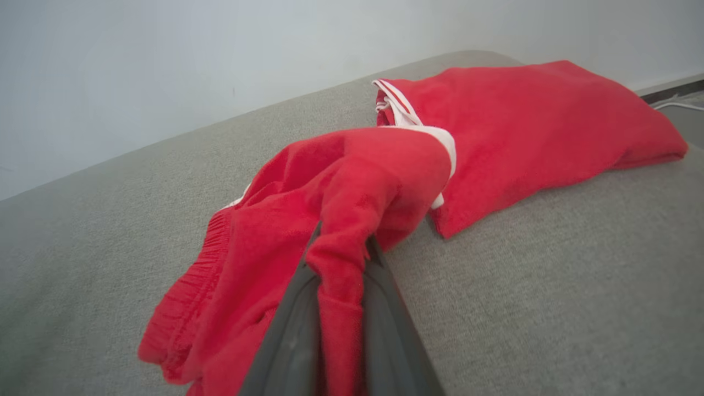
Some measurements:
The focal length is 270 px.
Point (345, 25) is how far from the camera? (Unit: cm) about 46.2 cm
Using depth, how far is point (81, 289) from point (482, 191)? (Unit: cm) about 28.4 cm
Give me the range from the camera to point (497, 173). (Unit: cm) about 16.1 cm
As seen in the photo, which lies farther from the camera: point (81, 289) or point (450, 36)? point (450, 36)
